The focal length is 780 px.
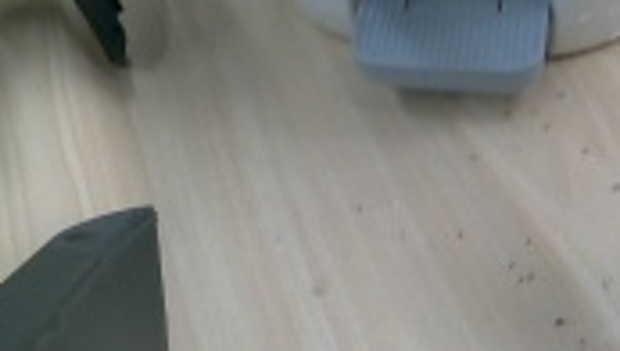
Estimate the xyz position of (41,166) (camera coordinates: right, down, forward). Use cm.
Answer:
(-10.1, -0.3, 30.9)

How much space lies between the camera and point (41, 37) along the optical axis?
353mm

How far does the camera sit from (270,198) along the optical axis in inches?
11.07

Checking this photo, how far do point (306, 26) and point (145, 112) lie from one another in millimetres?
75

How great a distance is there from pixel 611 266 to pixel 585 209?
0.023m

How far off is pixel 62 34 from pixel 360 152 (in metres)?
0.150

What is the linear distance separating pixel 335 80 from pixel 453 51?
0.059 meters

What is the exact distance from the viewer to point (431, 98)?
294mm

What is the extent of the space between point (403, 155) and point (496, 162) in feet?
0.110

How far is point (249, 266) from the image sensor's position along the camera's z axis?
10.48 inches

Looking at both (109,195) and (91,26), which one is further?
(91,26)

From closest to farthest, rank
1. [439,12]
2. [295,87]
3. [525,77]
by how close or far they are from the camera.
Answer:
[525,77] < [439,12] < [295,87]

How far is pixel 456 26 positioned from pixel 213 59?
10.6 cm

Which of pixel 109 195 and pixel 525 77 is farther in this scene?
pixel 109 195

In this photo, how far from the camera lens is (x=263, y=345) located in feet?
0.814

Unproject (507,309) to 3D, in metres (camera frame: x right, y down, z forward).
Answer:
(0.062, 0.042, 0.239)

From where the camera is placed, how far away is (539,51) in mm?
258

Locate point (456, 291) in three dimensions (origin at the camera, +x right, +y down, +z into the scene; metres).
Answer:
(0.048, 0.037, 0.246)

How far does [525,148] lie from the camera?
0.273 m

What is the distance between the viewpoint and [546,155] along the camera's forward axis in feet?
0.884

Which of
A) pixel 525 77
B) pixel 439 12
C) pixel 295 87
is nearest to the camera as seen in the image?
pixel 525 77

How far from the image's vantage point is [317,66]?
0.315m

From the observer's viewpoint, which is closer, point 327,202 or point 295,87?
point 327,202
